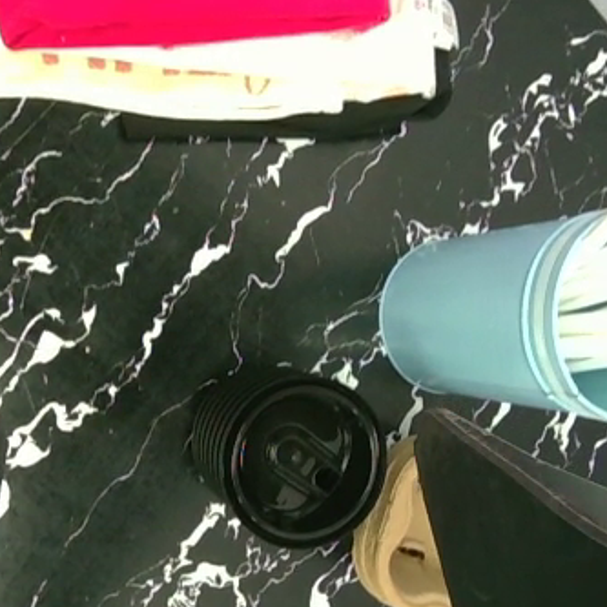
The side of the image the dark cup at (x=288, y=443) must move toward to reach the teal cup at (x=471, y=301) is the right.
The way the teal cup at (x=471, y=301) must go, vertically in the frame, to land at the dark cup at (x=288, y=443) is down.
